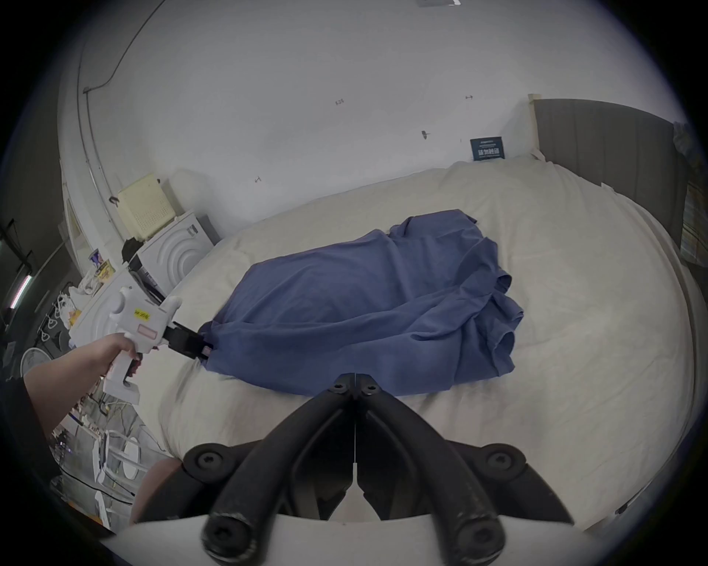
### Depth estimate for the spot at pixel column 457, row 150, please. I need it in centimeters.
81.4 cm

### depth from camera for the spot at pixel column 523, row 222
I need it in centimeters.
32.6 cm

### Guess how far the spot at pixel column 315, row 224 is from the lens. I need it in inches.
28.2 in

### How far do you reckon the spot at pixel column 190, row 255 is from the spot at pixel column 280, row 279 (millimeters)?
1212 mm

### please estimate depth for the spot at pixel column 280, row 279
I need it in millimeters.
465 mm

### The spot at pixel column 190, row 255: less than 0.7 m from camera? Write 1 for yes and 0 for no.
0

